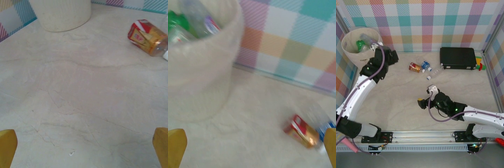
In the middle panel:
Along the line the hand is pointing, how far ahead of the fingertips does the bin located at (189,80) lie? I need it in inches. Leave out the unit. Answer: 5.8
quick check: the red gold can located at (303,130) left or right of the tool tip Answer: right
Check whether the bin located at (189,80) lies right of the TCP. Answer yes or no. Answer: no
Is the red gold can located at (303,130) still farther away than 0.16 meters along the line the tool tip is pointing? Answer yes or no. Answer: yes
